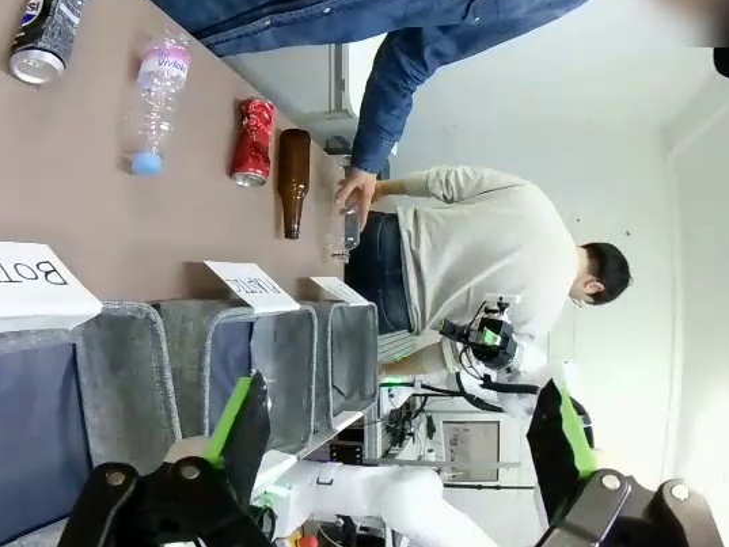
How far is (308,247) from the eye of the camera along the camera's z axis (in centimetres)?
97.9

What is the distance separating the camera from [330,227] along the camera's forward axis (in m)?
1.094

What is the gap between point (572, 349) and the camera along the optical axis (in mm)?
3235

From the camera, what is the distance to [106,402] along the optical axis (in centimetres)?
42.0

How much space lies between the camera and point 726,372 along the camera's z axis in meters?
2.160

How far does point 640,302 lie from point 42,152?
11.486 feet

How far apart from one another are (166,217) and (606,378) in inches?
129.90

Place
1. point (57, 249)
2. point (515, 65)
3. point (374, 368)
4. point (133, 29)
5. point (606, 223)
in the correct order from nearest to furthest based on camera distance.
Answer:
point (57, 249) < point (133, 29) < point (374, 368) < point (515, 65) < point (606, 223)

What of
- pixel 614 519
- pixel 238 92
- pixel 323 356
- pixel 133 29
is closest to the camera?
pixel 614 519

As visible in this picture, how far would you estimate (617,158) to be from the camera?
3.214 metres

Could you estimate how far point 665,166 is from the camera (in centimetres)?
305.1

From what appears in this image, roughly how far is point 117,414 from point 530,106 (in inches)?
129.85

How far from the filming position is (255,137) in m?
0.691

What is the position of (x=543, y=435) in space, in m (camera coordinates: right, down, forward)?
(0.052, 0.047, 0.131)

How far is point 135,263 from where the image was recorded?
50.0 cm

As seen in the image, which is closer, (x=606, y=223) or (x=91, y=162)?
(x=91, y=162)

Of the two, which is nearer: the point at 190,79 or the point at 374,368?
the point at 190,79

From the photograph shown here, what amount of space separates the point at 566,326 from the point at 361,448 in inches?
74.58

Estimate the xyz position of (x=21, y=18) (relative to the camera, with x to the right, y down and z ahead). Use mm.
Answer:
(-306, -227, 318)

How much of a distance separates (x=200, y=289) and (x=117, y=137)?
23.2 cm

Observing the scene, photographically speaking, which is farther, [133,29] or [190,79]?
[190,79]

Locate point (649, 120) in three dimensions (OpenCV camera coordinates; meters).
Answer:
(1.979, -1.066, 2.906)

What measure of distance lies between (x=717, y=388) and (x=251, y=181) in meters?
2.781
